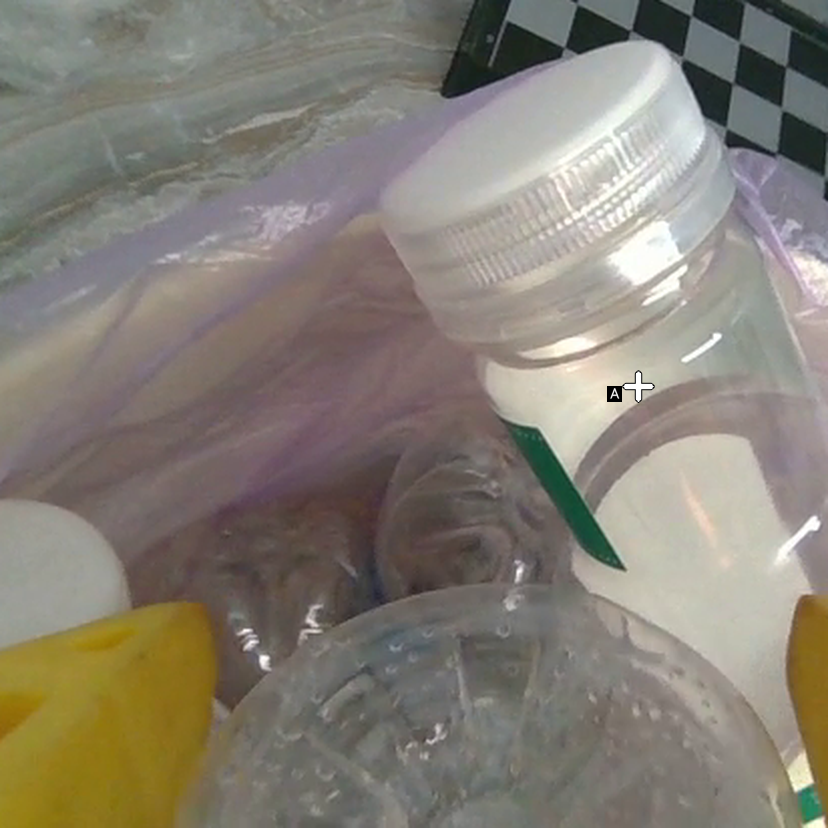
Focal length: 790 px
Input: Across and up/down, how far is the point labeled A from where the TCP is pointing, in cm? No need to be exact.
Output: 2 cm to the right, 2 cm up.
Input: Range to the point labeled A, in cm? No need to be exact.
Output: 12 cm.
